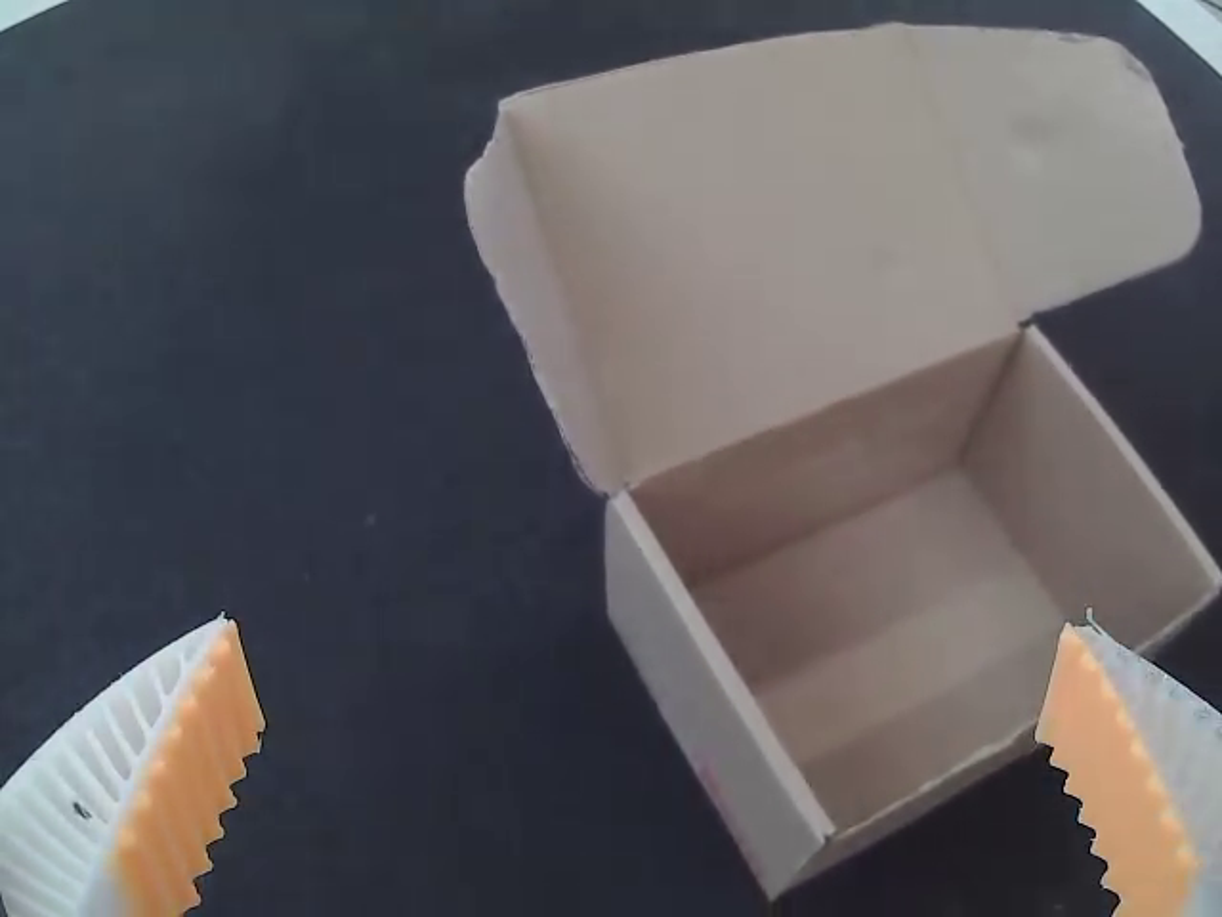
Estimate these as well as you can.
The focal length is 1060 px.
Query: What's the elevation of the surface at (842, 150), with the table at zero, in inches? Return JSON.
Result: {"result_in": 5.5}
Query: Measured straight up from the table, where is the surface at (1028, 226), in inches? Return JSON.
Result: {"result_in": 4.8}
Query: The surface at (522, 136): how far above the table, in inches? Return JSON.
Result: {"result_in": 6.2}
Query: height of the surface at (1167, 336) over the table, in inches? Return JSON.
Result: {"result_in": 0.0}
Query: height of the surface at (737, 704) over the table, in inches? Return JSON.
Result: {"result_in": 3.4}
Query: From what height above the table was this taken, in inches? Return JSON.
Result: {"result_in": 14.2}
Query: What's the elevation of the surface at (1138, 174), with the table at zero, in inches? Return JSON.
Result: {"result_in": 6.2}
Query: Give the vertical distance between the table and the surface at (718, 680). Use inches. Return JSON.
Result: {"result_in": 3.3}
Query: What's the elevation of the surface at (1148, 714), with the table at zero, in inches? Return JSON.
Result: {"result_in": 10.4}
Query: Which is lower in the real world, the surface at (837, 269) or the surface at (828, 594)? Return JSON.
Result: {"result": "surface at (828, 594)"}
